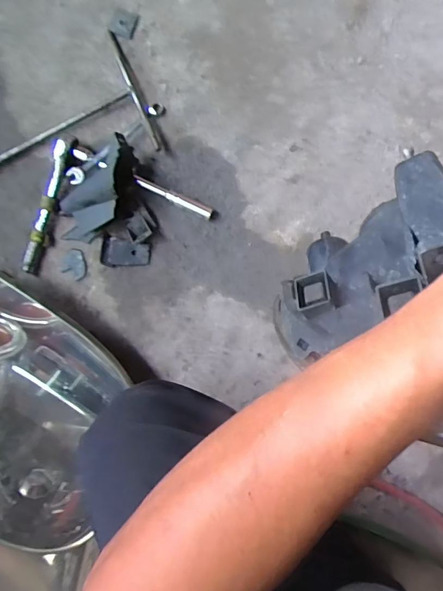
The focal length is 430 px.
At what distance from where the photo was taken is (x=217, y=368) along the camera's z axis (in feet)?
1.878

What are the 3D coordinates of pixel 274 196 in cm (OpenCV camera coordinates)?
(7.0, -13.0, 56.9)

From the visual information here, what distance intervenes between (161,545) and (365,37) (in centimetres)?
60.8

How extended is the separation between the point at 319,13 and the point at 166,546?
619 mm

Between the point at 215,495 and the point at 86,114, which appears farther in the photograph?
the point at 86,114

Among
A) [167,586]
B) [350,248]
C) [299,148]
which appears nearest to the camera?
[167,586]

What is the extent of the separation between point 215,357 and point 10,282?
29.4 cm

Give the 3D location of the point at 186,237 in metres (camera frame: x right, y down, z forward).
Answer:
(-0.047, -0.078, 0.584)

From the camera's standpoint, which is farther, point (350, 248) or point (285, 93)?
point (285, 93)

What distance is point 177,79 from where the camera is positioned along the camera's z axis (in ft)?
1.913

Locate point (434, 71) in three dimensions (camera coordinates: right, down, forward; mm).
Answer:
(266, -281, 543)

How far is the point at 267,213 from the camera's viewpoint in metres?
0.572

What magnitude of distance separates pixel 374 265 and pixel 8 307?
0.468 meters

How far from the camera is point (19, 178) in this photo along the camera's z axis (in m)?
0.642

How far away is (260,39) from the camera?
0.569 meters

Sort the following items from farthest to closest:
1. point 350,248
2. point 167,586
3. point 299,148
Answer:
point 299,148 → point 350,248 → point 167,586

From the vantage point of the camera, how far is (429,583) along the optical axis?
557 millimetres

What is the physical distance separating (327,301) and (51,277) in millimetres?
436

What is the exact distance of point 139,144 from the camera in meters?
0.591

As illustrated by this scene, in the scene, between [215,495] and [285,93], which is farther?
[285,93]

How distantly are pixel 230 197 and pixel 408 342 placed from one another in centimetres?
43.0

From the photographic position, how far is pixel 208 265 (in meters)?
0.581

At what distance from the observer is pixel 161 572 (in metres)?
0.184
